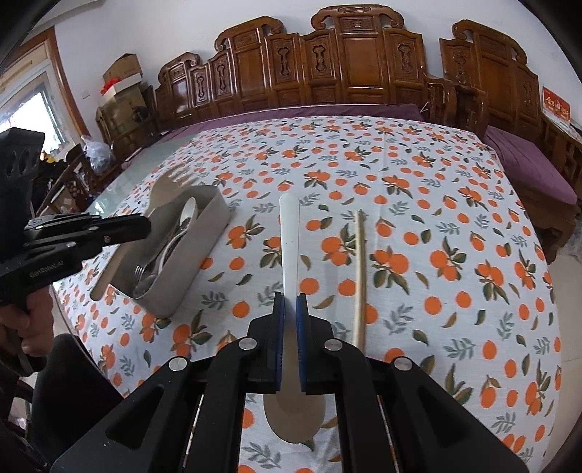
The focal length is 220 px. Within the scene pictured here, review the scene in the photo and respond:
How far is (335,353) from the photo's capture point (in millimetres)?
74

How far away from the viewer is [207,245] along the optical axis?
0.302 meters

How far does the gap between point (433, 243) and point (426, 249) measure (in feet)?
0.053

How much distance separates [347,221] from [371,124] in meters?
0.388

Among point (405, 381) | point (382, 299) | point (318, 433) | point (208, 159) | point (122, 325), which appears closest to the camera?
point (405, 381)

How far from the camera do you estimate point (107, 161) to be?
4.423 feet

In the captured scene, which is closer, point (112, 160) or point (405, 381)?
point (405, 381)

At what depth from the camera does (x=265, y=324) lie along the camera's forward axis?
9.4 cm

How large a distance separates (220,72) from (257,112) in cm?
48.2

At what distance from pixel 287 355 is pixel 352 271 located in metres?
0.146

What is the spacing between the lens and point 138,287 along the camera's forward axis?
0.274 meters

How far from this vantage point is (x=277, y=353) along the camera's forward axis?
7.7 centimetres

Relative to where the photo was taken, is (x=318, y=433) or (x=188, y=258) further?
(x=188, y=258)

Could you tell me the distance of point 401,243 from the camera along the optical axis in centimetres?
25.3

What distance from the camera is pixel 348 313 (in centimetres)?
21.2

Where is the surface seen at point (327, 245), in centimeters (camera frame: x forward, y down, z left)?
(27.6, -0.1, -4.6)

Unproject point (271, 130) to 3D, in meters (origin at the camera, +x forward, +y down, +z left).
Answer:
(0.598, -0.340, 0.054)

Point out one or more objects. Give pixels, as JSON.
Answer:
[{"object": "white spoon", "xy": [291, 233]}]
